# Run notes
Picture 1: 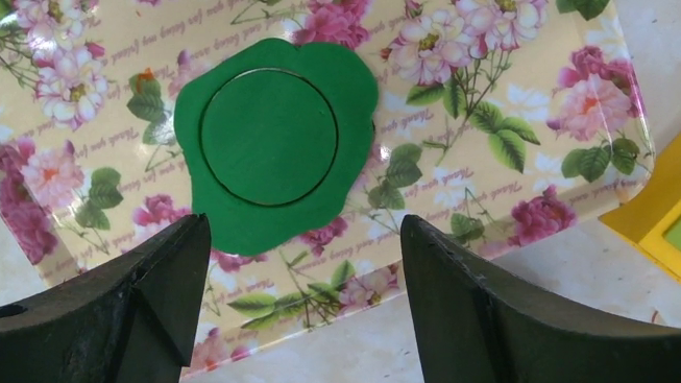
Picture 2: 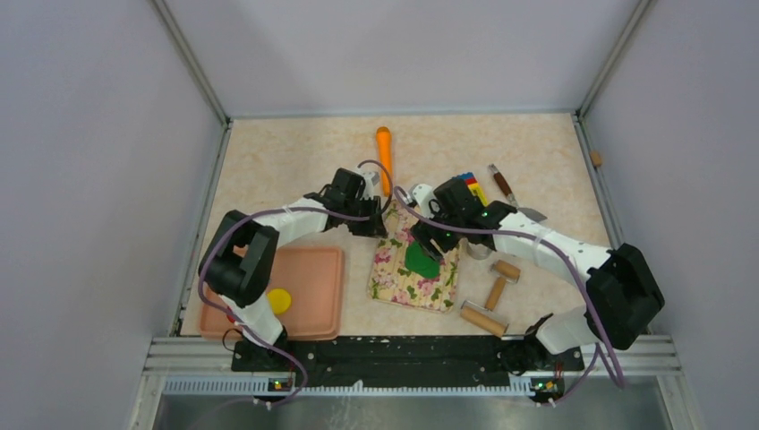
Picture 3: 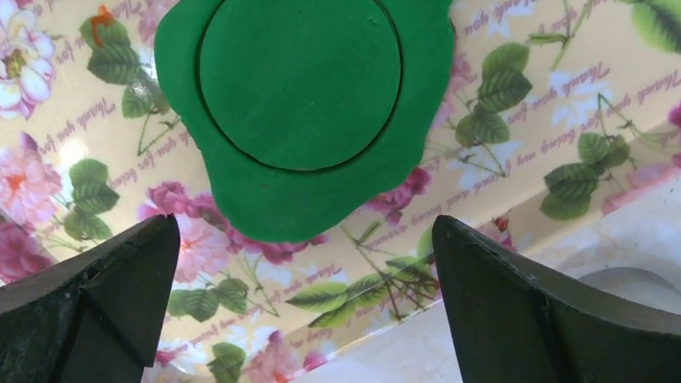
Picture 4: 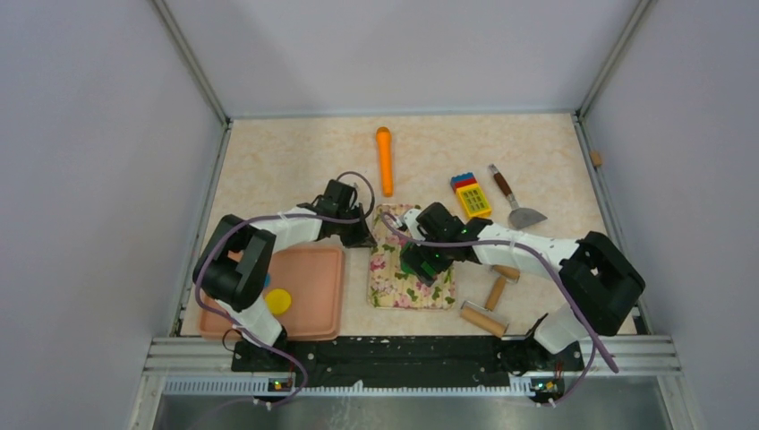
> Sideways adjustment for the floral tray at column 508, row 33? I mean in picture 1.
right 3.7 inches
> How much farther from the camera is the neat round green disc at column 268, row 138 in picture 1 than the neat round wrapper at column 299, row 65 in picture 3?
2.8 inches
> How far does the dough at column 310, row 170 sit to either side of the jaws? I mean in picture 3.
right 0.1 inches
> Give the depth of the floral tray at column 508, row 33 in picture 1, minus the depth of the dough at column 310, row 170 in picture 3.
1.9 inches
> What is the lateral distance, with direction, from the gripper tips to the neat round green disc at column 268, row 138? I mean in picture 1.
left 0.7 inches
